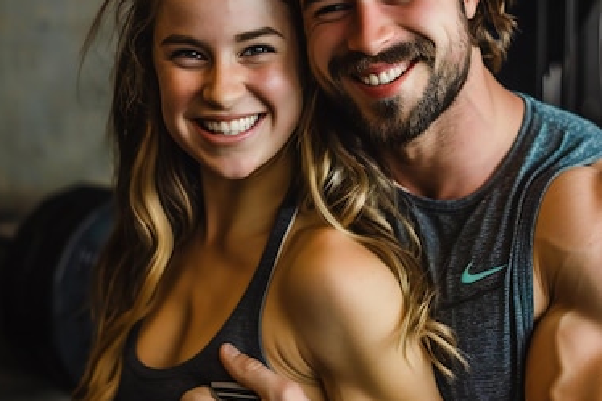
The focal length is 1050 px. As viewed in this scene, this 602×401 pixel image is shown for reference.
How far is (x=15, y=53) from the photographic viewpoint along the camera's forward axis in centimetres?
266

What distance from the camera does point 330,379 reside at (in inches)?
50.5

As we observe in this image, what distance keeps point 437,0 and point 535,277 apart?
34 cm

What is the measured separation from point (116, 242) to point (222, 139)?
0.40 metres

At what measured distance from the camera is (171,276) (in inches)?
60.5

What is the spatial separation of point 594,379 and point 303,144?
46 cm

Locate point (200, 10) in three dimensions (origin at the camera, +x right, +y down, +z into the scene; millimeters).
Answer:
(-125, -236, 1306)

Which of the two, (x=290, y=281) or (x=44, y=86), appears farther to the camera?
(x=44, y=86)

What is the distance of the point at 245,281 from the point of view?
136 centimetres

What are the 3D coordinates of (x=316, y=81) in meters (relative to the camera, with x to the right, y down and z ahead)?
(0.02, -0.15, 1.32)

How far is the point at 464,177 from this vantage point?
1310 mm

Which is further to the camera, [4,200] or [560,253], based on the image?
[4,200]

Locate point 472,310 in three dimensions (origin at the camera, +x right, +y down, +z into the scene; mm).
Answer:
(203, 130, 1246)

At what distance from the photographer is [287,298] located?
1276 millimetres

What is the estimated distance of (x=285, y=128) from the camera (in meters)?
1.35

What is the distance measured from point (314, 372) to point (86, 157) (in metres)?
1.63

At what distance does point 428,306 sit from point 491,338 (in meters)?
0.08

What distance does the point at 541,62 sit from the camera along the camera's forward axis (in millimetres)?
1575

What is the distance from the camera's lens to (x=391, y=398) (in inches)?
49.0

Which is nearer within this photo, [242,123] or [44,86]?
[242,123]

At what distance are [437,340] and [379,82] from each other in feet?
1.01
